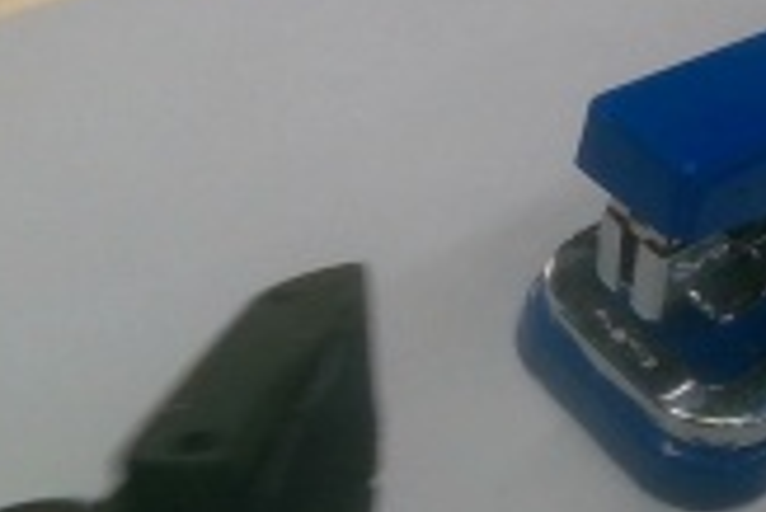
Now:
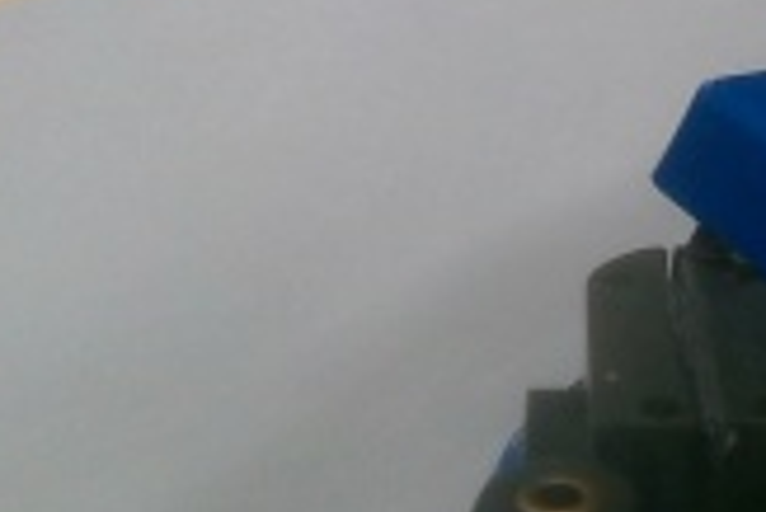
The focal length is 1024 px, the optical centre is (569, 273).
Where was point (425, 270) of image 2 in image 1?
[468, 168]
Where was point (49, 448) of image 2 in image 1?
[170, 291]
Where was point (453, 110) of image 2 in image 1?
[494, 52]
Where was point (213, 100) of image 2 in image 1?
[295, 47]
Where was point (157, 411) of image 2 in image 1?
[253, 266]
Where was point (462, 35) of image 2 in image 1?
out of view
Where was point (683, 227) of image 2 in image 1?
hidden
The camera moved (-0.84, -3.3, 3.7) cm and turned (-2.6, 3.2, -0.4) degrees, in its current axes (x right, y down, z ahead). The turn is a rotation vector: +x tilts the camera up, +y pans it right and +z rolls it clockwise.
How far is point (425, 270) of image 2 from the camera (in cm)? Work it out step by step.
Match in image 1: (468, 168)
Lens distortion: small
Without the rotation = (468, 168) rotated by (2.6, -3.2, 0.4) degrees = (410, 119)
Disparity in y = 119 − 270 = -151 px
Pixels from centre = 119 − 273 = -154 px
Depth = (focal length × move down − pixels from centre × move ahead) ÷ disparity = (1024 × (-3.3) − (-154) × 3.7) ÷ (-151) = (-3379.2 − (-569.8)) ÷ (-151) = -2809.4 ÷ (-151) = 18.6 cm
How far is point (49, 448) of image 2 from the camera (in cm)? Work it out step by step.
Match in image 1: (170, 291)
Lens distortion: small
Without the rotation = (170, 291) rotated by (2.6, -3.2, 0.4) degrees = (102, 241)
Disparity in y = 241 − 448 = -207 px
Pixels from centre = 241 − 273 = -32 px
Depth = (focal length × move down − pixels from centre × move ahead) ÷ disparity = (1024 × (-3.3) − (-32) × 3.7) ÷ (-207) = (-3379.2 − (-118.4)) ÷ (-207) = -3260.8 ÷ (-207) = 15.8 cm
